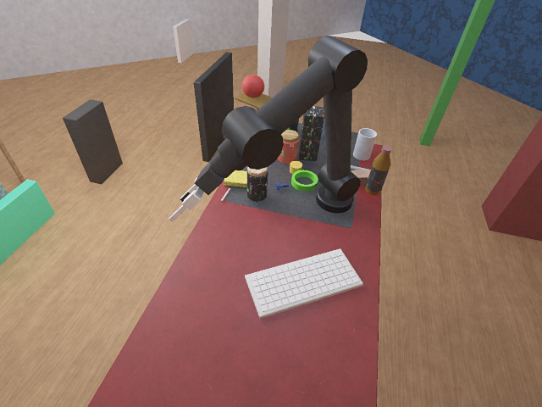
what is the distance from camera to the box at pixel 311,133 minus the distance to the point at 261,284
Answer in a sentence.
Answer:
The box at pixel 311,133 sits deeper in the scene than the point at 261,284, by 0.36 m.
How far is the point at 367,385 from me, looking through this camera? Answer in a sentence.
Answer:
The photo places the point at 367,385 at a depth of 0.72 m.
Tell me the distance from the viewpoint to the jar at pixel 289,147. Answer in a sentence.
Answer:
Relative to the camera, the jar at pixel 289,147 sits at a depth of 1.24 m.
